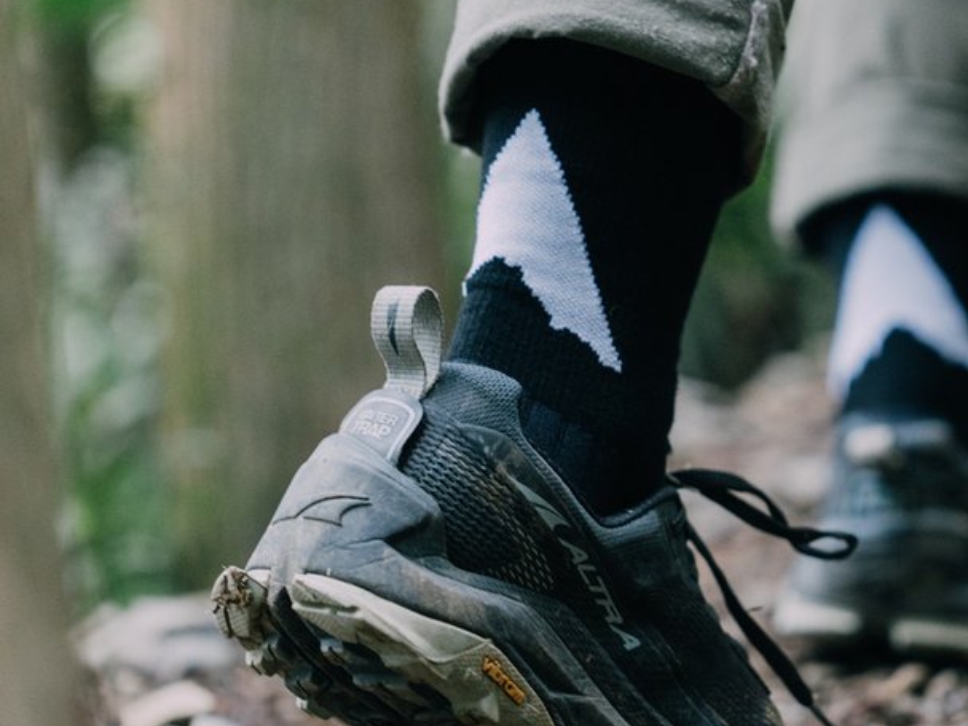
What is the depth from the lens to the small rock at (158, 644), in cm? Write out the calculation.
Opposite edges: (77, 651), (220, 630)
Physical size across the line of sight: about 7.7 cm
Apparent size = sqrt((220 - 77)^2 + (651 - 630)^2) = 145 px
Focal length: about 4700 px
Depth = focal length * physical size / apparent size = 4700 * 7.7 / 145 = 249.6 cm
